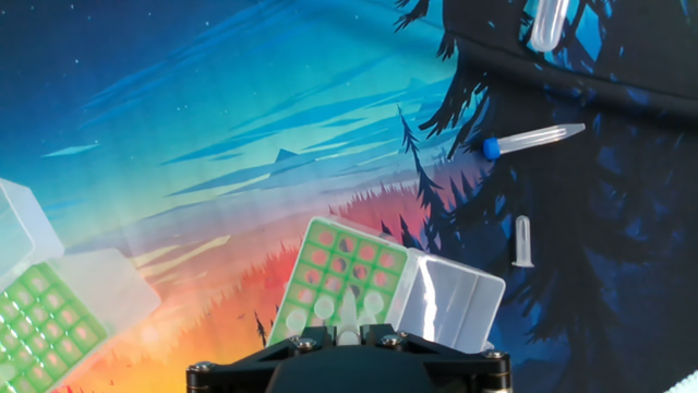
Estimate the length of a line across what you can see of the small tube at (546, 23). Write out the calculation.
Real size ≈ 2.7 cm
Opposite edges: (535, 21), (561, 27)
Size in the image = √((561 − 535)² + (27 − 21)²) = 27 px
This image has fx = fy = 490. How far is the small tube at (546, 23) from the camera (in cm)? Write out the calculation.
Distance = focal length × real size / size in the image = 490 × 2.7 / 27 = 49.0 cm
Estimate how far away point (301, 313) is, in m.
0.399
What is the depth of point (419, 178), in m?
0.533
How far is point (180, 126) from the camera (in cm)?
53.5
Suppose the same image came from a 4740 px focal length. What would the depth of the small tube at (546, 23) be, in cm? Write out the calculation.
Distance = focal length × real size / size in the image = 4740 × 2.7 / 27 = 474.0 cm
